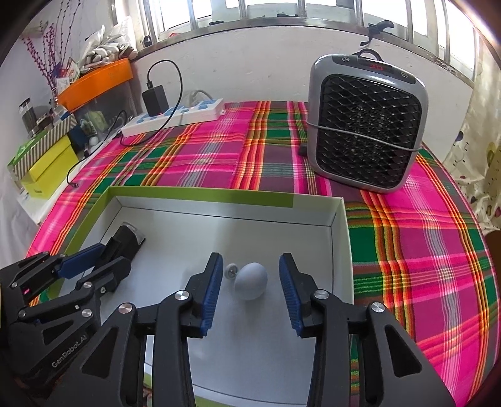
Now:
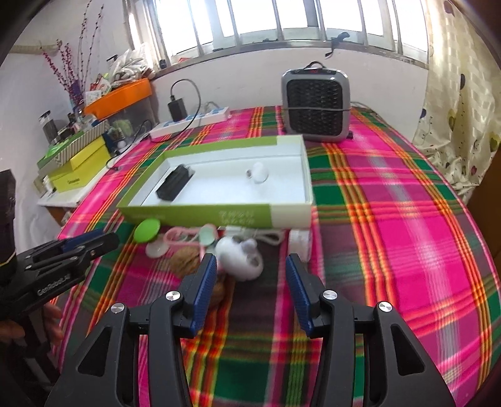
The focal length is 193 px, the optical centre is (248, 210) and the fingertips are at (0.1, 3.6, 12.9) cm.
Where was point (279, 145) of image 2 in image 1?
[296, 208]
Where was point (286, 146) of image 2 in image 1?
[307, 210]
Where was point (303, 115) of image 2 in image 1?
[342, 144]
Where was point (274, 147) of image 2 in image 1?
[285, 210]
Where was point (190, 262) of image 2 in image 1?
out of view
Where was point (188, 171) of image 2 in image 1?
[135, 236]
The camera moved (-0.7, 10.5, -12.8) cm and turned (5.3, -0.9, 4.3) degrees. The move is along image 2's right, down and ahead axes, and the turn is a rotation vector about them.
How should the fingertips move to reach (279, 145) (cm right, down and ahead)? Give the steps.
Match in image 1: (296, 208)
Lens distortion: small
Corrected for the turn = (296, 208) rotated by (-5.3, 0.9, -4.3) degrees = (300, 222)
Disparity in y = 222 - 145 = 77 px
Pixels from centre = 222 - 210 = 12 px
Depth = (focal length * move down - pixels from centre * move ahead) / disparity = (193 * 10.5 - 12 * (-12.8)) / 77 = (2026.5 - (-153.6)) / 77 = 2180.1 / 77 = 28.3 cm
Right of the camera: about 4.7 cm
Down from the camera: about -9.9 cm
From the fingertips = (right, down, depth) - fingertips = (4.7, -9.9, 28.3) - (0.1, 3.6, 12.9) = (4.6, -13.5, 15.4) cm
Between the fingers? no
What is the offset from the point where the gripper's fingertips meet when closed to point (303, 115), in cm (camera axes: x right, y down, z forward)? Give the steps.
Match in image 1: (342, 144)
Lens distortion: too large to triangulate
Depth by eye: about 28.4 cm
Right of the camera: about 9.0 cm
Down from the camera: about -15.7 cm
From the fingertips = (right, down, depth) - fingertips = (9.0, -15.7, 28.4) - (0.1, 3.6, 12.9) = (8.9, -19.3, 15.5) cm
Between the fingers? no
